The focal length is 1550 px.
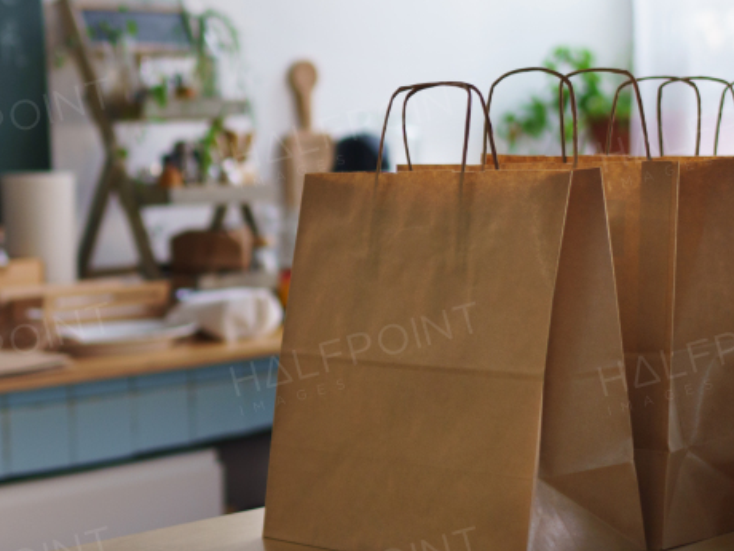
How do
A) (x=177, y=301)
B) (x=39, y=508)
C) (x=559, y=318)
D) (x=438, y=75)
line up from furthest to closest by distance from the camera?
(x=438, y=75)
(x=177, y=301)
(x=39, y=508)
(x=559, y=318)

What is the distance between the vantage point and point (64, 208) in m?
3.26

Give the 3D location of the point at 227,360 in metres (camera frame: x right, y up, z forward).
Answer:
(-0.26, -0.16, 2.86)

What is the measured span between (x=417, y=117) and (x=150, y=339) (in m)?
1.55

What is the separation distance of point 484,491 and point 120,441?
171 cm

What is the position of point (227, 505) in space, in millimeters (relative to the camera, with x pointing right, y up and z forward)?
(-283, -464, 3122)

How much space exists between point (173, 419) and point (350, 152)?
39.3 inches

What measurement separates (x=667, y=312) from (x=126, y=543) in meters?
0.46

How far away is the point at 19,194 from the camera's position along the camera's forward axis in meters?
3.22

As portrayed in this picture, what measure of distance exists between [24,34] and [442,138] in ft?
4.69

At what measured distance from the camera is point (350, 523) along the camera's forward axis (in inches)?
46.3

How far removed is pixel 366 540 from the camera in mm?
1162

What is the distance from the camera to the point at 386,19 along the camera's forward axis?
4.19m

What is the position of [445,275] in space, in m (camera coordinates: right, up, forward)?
(0.06, 0.00, 1.13)

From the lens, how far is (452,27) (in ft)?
14.4

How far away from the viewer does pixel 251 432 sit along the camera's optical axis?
9.88 feet

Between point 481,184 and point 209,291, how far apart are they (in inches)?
87.3

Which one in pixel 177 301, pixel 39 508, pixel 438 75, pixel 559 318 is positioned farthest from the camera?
pixel 438 75

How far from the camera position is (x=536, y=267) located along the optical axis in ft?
3.56

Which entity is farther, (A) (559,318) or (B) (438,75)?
(B) (438,75)

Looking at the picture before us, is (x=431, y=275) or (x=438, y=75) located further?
(x=438, y=75)

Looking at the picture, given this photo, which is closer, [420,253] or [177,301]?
[420,253]

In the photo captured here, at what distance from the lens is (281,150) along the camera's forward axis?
3.77m
